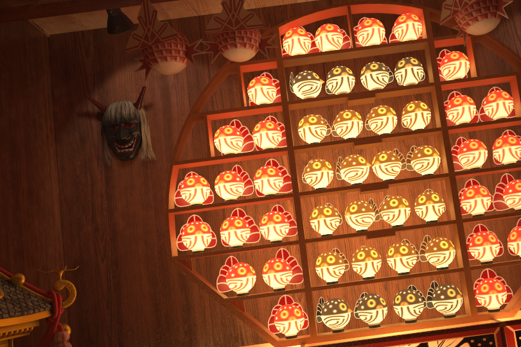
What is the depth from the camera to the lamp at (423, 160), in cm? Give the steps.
Edge pixels: (406, 159), (440, 159)
Real span parallel to the image plane ≈ 16.5 cm
Apparent span = 440 − 406 = 34 px
Focal length ≈ 570 px
Depth = focal length × real span / apparent span = 570 × 16.5 / 34 = 276.6 cm
